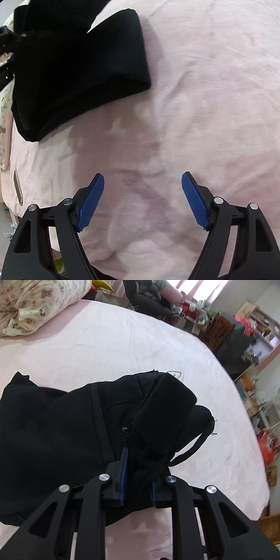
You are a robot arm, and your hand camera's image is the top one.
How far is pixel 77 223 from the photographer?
0.190 ft

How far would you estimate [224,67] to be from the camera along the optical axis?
101 millimetres

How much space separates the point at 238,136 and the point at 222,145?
0.057 feet

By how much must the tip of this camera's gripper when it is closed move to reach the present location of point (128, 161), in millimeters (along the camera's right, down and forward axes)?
(-17, -15, 4)

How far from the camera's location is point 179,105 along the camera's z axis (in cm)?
11.8

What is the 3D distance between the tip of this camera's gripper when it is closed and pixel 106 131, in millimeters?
67

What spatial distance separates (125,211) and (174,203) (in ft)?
0.177

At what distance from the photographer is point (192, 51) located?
0.386 feet

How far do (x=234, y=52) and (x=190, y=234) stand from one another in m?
0.198

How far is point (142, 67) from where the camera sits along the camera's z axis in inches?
5.26

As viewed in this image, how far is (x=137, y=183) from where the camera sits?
0.126 metres

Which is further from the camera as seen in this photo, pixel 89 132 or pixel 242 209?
pixel 89 132

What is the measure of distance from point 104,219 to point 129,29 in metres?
0.265

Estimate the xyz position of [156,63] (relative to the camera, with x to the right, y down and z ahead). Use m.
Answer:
(0.019, -0.088, 0.134)

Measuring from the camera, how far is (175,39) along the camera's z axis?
0.129 metres

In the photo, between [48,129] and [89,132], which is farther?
[48,129]

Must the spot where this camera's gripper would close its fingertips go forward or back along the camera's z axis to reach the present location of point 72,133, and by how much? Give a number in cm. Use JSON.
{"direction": "forward", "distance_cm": 4.6}

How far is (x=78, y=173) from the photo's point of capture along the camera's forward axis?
0.161 m

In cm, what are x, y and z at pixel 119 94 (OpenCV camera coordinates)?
(-2.5, -5.4, 14.8)

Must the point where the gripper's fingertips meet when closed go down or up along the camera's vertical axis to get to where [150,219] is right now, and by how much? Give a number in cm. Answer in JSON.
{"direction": "down", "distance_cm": 4.3}

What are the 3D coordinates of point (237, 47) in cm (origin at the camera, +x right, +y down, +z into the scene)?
(11.3, -10.9, 9.4)

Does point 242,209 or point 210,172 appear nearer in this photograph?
point 242,209

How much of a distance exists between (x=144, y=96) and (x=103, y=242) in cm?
19.5

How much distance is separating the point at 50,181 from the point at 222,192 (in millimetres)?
257

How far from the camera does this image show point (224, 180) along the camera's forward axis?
0.093 m

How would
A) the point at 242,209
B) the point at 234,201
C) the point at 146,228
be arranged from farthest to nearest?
1. the point at 146,228
2. the point at 234,201
3. the point at 242,209

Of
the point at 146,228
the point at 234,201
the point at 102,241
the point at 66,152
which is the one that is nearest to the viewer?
the point at 234,201
